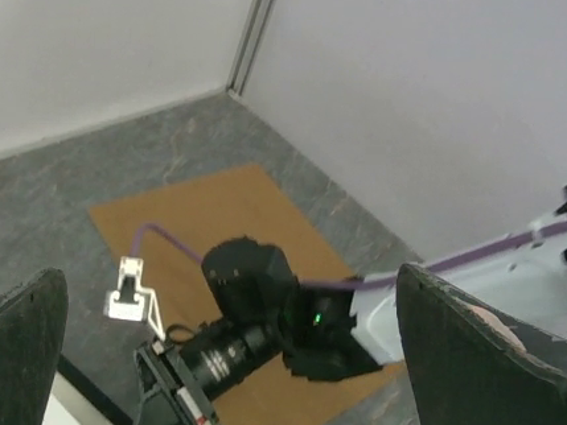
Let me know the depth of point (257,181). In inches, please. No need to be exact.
It's roughly 36 in from the lens.
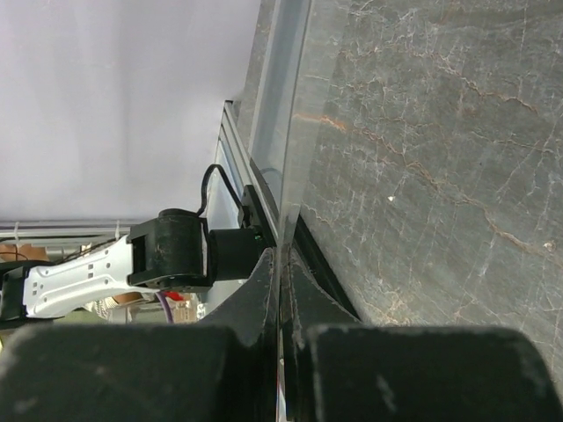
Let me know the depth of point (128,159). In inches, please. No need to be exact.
It's roughly 27 in from the lens.
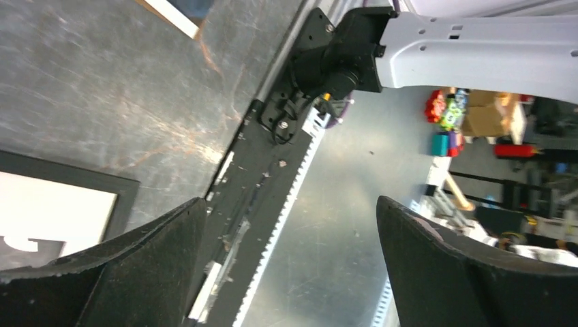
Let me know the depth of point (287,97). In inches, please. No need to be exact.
It's roughly 16 in from the lens.
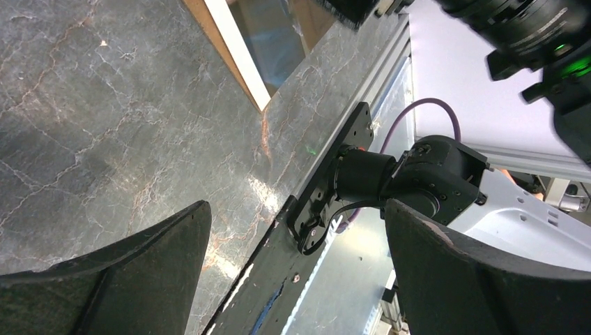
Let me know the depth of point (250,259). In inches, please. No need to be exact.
It's roughly 11 in from the lens.
